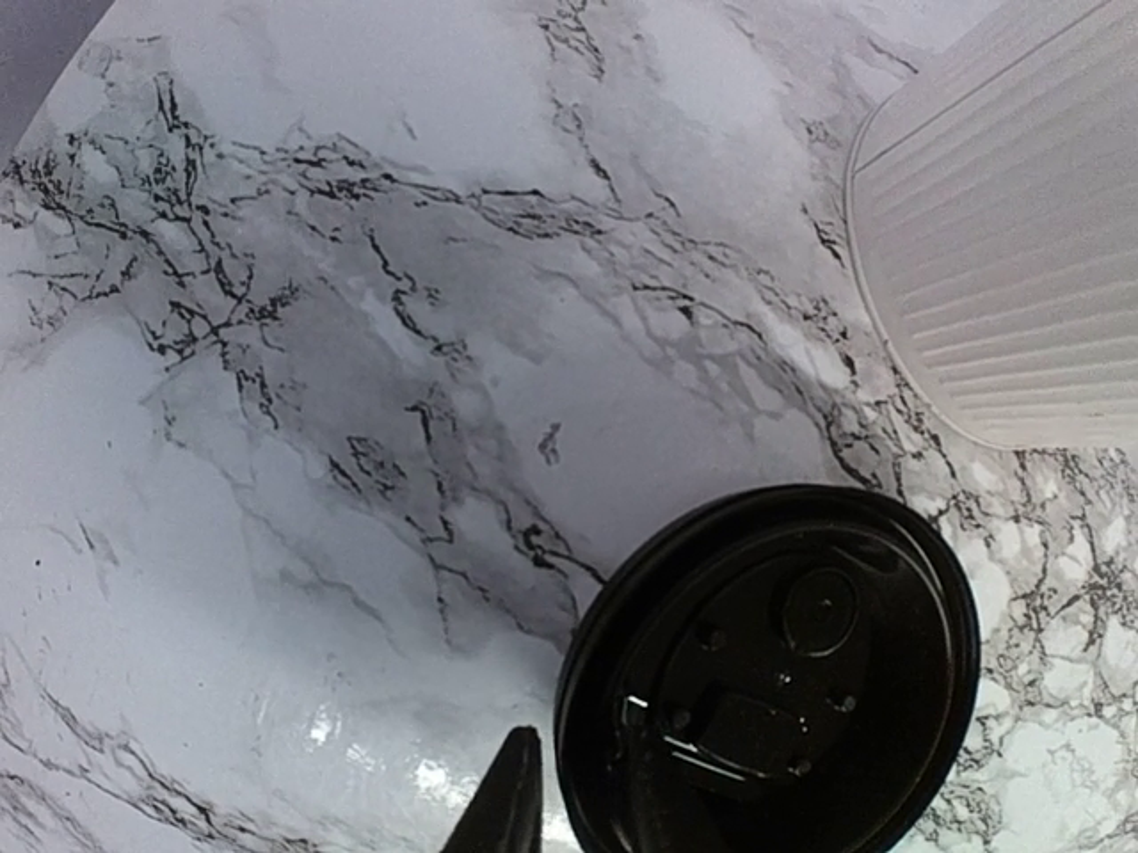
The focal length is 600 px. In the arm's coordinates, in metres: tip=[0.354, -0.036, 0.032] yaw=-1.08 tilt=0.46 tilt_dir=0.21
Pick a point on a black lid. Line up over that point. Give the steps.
Black lid: at (772, 670)
Where the gripper would land: (582, 739)
Gap right in the picture: about 0.039 m
Gap up in the picture: about 0.007 m
Picture right, in the arm's axes = (cos(yaw), sin(yaw)) = (cos(-1.08), sin(-1.08)) = (0.471, -0.882)
Picture up, in the arm's axes = (-sin(yaw), cos(yaw)) = (0.882, 0.471)
Move = gap right * picture right + gap up * picture up = 0.039 * (0.471, -0.882) + 0.007 * (0.882, 0.471) = (0.025, -0.031) m
Goal = tip + move = (0.354, -0.036) + (0.025, -0.031) = (0.379, -0.067) m
Distance to move = sqrt(0.025^2 + (-0.031)^2) = 0.040 m
Lined up to begin with (within 0.02 m)? 0.040 >= 0.02, so no
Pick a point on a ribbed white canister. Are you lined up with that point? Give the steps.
Ribbed white canister: at (993, 176)
Where the gripper would land: (582, 739)
Gap right in the picture: about 0.070 m
Gap up in the picture: about 0.097 m
Picture right, in the arm's axes = (cos(yaw), sin(yaw)) = (cos(-1.08), sin(-1.08)) = (0.471, -0.882)
Picture up, in the arm's axes = (-sin(yaw), cos(yaw)) = (0.882, 0.471)
Move = gap right * picture right + gap up * picture up = 0.070 * (0.471, -0.882) + 0.097 * (0.882, 0.471) = (0.119, -0.016) m
Goal = tip + move = (0.354, -0.036) + (0.119, -0.016) = (0.473, -0.052) m
Distance to move = sqrt(0.119^2 + (-0.016)^2) = 0.120 m
Lined up (within 0.02 m)? 0.120 >= 0.02, so no
